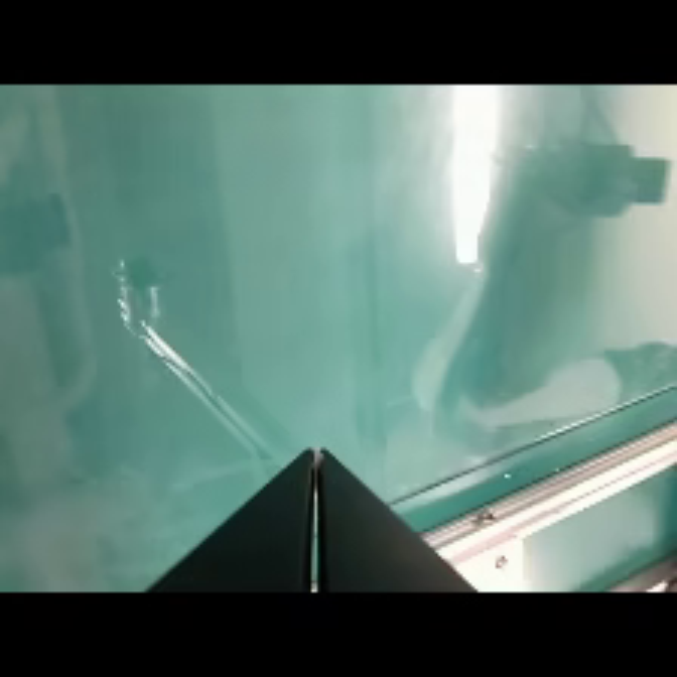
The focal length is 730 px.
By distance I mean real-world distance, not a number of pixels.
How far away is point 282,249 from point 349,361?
74mm

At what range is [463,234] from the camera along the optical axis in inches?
15.45

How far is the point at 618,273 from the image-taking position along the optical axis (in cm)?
46.3

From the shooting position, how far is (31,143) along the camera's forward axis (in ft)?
0.906

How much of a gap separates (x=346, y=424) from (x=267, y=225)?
0.120m

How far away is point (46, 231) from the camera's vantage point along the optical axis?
28.9cm

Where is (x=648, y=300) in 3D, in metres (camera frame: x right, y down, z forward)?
(0.223, -0.033, 0.486)

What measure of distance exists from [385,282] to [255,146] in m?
0.101

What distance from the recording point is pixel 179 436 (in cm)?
34.7

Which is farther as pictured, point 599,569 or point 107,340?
point 599,569

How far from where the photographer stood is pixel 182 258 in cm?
32.0

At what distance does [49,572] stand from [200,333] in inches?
5.15

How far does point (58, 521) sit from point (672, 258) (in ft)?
1.351

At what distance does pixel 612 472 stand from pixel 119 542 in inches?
13.53

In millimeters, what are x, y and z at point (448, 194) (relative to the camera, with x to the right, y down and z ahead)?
(70, -81, 380)

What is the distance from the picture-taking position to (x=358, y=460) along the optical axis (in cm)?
40.5

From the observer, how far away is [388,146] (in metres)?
0.352

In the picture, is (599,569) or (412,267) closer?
(412,267)

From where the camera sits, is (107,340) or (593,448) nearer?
(107,340)

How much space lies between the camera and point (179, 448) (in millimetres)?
349

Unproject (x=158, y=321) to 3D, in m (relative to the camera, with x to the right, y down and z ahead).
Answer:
(-0.070, -0.013, 0.324)
